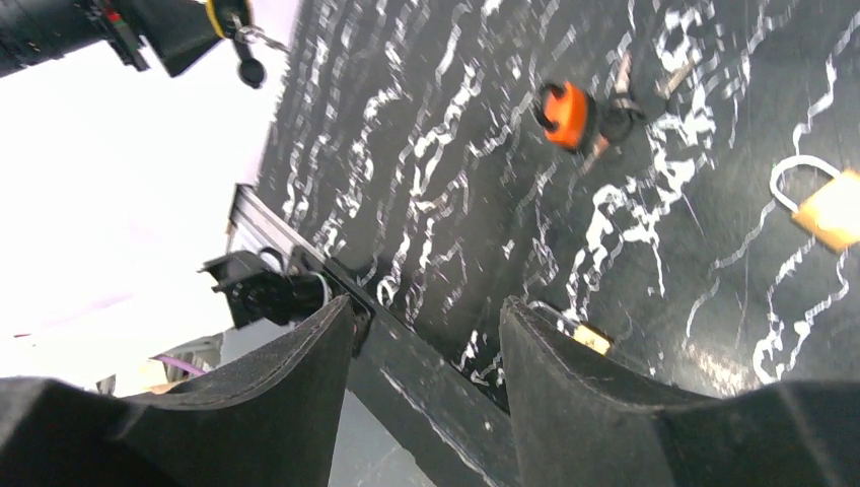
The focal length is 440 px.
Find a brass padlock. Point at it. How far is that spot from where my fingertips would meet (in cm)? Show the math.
Where the fingertips would meet: pixel (407, 300), depth ≈ 14.9 cm
Brass padlock: pixel (826, 213), depth ≈ 25.0 cm
Forward = object depth - fingertip depth = 25.0 - 14.9 = 10.1 cm
Right of the fingertips ≈ 23.5 cm
Down from the fingertips ≈ -3.7 cm
Total distance = √(forward² + right² + down²) = √(10.1² + 23.5² + (-3.7)²) = 25.8 cm
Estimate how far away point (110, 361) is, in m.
0.41
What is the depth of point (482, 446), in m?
0.42
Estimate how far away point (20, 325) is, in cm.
65.2
